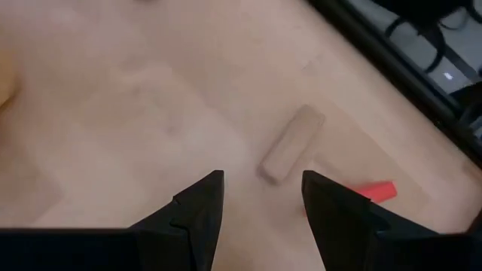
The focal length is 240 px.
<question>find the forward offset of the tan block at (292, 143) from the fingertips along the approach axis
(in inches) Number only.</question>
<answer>4.4</answer>
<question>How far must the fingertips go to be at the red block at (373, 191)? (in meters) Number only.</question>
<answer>0.142</answer>
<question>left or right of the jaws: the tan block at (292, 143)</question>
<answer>right</answer>
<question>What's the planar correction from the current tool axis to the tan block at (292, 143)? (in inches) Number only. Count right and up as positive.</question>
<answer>[1.4, -1.1]</answer>
